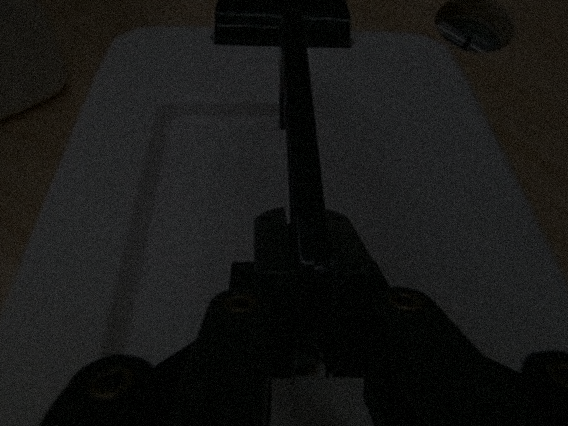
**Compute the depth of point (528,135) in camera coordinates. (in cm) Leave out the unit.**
22.3

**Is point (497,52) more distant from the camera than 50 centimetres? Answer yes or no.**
No.

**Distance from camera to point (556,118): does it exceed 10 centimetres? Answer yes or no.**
Yes.

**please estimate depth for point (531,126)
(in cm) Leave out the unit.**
22.5

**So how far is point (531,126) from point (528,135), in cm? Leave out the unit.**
0.7

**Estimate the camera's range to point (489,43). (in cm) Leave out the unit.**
26.0

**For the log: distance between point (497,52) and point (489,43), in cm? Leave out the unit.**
1.9

